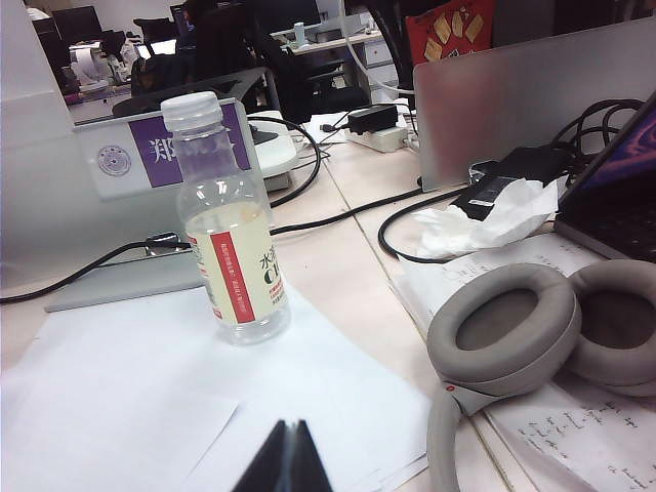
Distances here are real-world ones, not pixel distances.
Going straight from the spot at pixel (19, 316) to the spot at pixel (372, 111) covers 622 mm.
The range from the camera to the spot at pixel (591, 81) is 602 mm.
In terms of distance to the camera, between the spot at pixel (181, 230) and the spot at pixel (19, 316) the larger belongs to the spot at pixel (181, 230).
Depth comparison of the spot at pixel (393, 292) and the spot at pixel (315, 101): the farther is the spot at pixel (315, 101).
